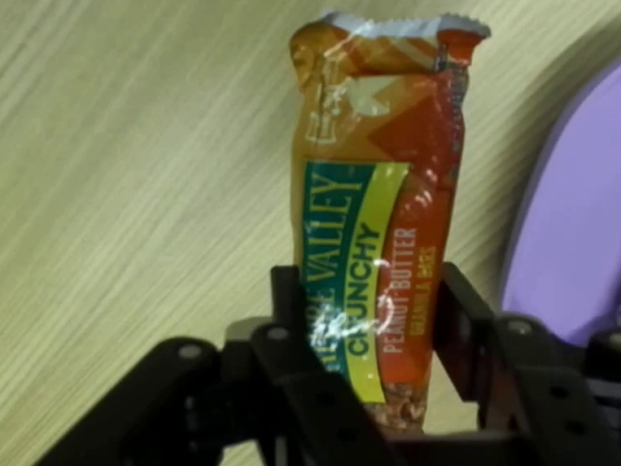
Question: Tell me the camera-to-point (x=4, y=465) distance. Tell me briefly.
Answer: Roughly 13.7 inches.

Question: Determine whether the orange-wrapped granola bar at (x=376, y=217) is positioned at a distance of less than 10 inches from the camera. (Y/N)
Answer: Y.

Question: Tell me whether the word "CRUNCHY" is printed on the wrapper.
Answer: Yes, the word "CRUNCHY" is printed on the wrapper.

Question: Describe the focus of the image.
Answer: Slightly soft, but large text is readable.

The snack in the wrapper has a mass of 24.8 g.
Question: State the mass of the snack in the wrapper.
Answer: 24.8 g

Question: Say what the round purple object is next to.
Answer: The round purple object is next to the granola bar and the black gripper.

